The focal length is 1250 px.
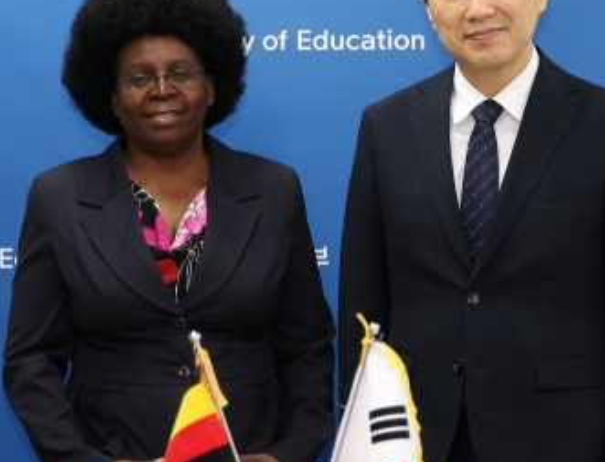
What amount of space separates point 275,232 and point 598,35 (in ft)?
4.02

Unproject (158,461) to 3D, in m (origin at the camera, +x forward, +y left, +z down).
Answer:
(2.11, 0.24, 0.39)

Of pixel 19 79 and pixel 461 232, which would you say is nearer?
pixel 461 232

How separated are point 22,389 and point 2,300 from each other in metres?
1.04

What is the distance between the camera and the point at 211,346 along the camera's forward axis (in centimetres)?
217

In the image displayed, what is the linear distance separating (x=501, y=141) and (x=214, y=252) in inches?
20.8

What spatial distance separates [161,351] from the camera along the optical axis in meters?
2.16

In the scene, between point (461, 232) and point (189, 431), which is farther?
point (461, 232)

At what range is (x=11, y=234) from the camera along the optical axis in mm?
3148

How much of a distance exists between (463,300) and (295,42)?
1.20 metres

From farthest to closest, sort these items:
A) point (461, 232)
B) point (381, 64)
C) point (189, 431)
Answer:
point (381, 64)
point (461, 232)
point (189, 431)

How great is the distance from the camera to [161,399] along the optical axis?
2.15 metres

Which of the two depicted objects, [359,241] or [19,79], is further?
[19,79]

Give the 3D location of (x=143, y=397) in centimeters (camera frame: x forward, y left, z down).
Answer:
(215, 27, 28)

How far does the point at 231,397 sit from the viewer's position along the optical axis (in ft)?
7.09

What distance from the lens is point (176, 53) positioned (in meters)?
2.23

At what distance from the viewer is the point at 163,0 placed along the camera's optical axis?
2261 millimetres

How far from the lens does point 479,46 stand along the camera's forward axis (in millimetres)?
2086

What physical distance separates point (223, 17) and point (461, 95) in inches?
18.9

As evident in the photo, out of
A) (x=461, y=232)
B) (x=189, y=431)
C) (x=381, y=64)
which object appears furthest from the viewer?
(x=381, y=64)

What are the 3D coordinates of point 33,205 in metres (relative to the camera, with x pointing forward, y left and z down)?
(2.23, 0.48, -0.05)

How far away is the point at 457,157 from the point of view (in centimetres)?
215

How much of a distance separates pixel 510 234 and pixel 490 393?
0.87ft
